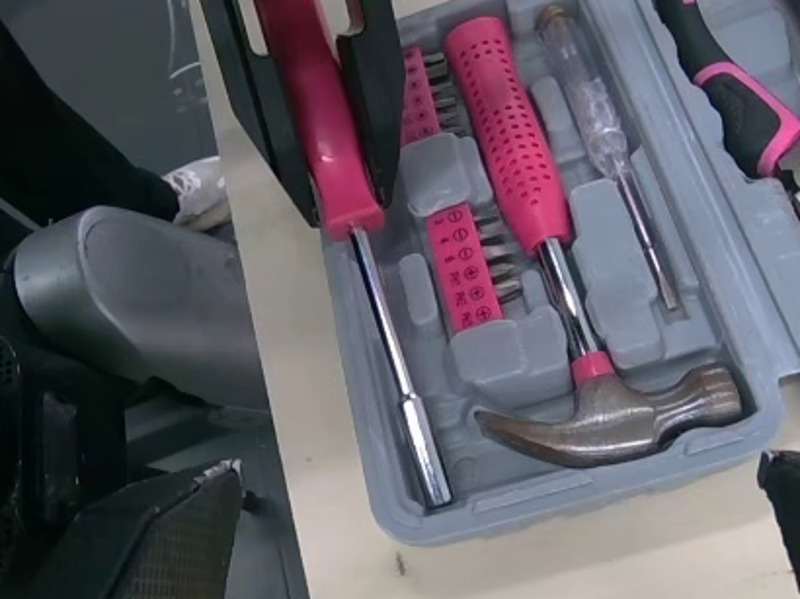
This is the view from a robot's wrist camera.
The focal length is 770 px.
Tell me if the pink perforated handle at x=523, y=170 would slide into a 0.33 in opening without touching the sides. Answer yes or no. Answer: no
Any idea how far the hammer at x=617, y=424 is from the pink perforated handle at x=523, y=170? Answer: 3.7 in
